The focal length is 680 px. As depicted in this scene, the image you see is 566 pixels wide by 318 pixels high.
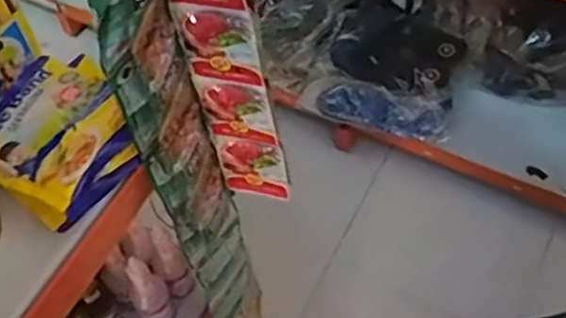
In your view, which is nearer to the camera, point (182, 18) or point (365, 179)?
point (182, 18)

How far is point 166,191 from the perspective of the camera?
611mm

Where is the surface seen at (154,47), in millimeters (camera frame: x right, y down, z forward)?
(-97, -84, 503)

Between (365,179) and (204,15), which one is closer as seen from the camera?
(204,15)

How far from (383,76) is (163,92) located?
95.3 cm

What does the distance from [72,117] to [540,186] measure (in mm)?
1126

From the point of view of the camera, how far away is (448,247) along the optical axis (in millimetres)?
1616

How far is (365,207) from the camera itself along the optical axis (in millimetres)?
1637

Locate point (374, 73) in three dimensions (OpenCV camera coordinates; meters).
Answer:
(0.187, -0.177, 1.414)

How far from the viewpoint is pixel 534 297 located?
158.1 centimetres

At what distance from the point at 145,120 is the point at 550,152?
3.956 ft

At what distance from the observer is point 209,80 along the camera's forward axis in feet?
1.859

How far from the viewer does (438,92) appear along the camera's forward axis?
1.427m

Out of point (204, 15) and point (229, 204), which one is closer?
point (204, 15)

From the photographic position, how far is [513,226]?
1536 mm

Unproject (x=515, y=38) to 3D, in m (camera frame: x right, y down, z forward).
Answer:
(0.495, -0.260, 1.485)

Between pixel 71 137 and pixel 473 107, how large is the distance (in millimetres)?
1096

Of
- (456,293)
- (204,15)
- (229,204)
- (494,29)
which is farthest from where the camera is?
(456,293)

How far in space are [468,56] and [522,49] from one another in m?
0.115

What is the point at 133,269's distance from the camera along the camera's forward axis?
2.552 ft

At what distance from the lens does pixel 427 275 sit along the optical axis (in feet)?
5.496

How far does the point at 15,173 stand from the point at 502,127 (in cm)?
118.8

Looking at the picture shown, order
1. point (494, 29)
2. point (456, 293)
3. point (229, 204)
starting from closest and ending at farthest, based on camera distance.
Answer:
point (229, 204) → point (494, 29) → point (456, 293)
